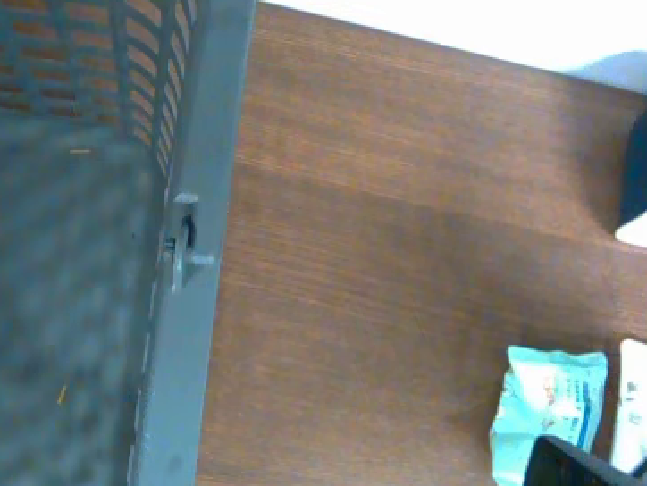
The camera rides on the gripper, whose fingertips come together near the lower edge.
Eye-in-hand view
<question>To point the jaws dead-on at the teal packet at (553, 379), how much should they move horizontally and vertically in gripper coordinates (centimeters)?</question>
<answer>right by 23.5, then down by 19.7</answer>
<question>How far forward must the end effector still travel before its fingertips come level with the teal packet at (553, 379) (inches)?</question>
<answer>11.2</answer>
